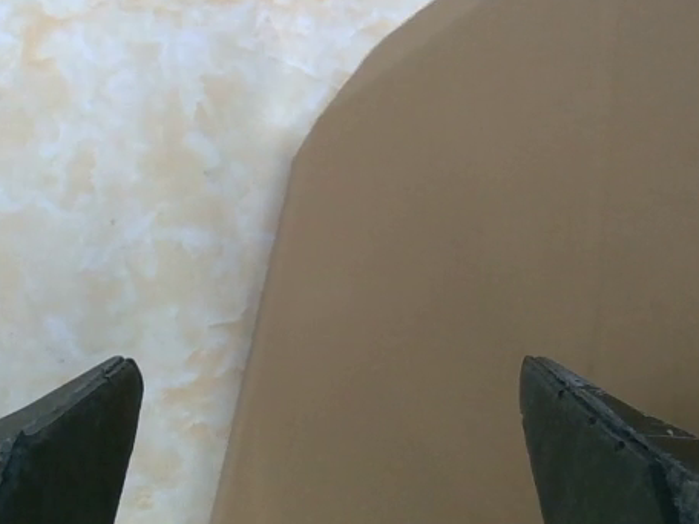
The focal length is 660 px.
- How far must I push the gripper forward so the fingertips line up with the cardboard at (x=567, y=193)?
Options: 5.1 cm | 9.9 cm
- 5.1 cm
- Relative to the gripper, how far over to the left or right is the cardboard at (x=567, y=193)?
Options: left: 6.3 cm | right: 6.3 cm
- right: 6.3 cm
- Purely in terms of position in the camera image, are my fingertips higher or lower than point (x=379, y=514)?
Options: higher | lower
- higher
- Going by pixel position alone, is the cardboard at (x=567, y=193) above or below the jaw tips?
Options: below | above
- above
